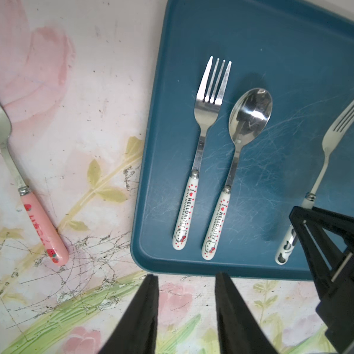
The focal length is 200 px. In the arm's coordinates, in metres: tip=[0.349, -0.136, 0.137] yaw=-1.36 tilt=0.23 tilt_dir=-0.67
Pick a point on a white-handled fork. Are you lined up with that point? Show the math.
White-handled fork: at (198, 159)
Spot straight below the gripper: (167, 187)
Gap right in the picture ≈ 0.030 m
Gap up in the picture ≈ 0.028 m
Picture right, in the arm's axes = (cos(yaw), sin(yaw)) = (cos(-1.36), sin(-1.36)) = (0.209, -0.978)
Picture up, in the arm's axes = (-sin(yaw), cos(yaw)) = (0.978, 0.209)
Move = gap right × picture right + gap up × picture up = 0.030 × (0.209, -0.978) + 0.028 × (0.978, 0.209) = (0.034, -0.023) m
Target = tip + move = (0.349, -0.136) + (0.034, -0.023) = (0.383, -0.159) m
Length of the move = √(0.034² + (-0.023)²) = 0.041 m
Lined up (within 0.02 m)? 0.041 ≥ 0.02, so no
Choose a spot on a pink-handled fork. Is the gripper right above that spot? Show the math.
Pink-handled fork: at (3, 135)
Spot straight below the gripper: (167, 187)
Gap right in the picture ≈ -0.137 m
Gap up in the picture ≈ 0.053 m
Picture right, in the arm's axes = (cos(yaw), sin(yaw)) = (cos(-1.36), sin(-1.36)) = (0.209, -0.978)
Picture up, in the arm's axes = (-sin(yaw), cos(yaw)) = (0.978, 0.209)
Move = gap right × picture right + gap up × picture up = -0.137 × (0.209, -0.978) + 0.053 × (0.978, 0.209) = (0.023, 0.145) m
Target = tip + move = (0.349, -0.136) + (0.023, 0.145) = (0.372, 0.009) m
Length of the move = √(0.023² + 0.145²) = 0.147 m
Lined up (within 0.02 m)? 0.147 ≥ 0.02, so no
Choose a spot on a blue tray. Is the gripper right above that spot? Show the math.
Blue tray: at (305, 61)
Spot straight below the gripper: (167, 187)
Gap right in the picture ≈ 0.129 m
Gap up in the picture ≈ 0.111 m
Picture right, in the arm's axes = (cos(yaw), sin(yaw)) = (cos(-1.36), sin(-1.36)) = (0.209, -0.978)
Picture up, in the arm's axes = (-sin(yaw), cos(yaw)) = (0.978, 0.209)
Move = gap right × picture right + gap up × picture up = 0.129 × (0.209, -0.978) + 0.111 × (0.978, 0.209) = (0.136, -0.103) m
Target = tip + move = (0.349, -0.136) + (0.136, -0.103) = (0.485, -0.239) m
Length of the move = √(0.136² + (-0.103)²) = 0.171 m
Lined up (within 0.02 m)? 0.171 ≥ 0.02, so no
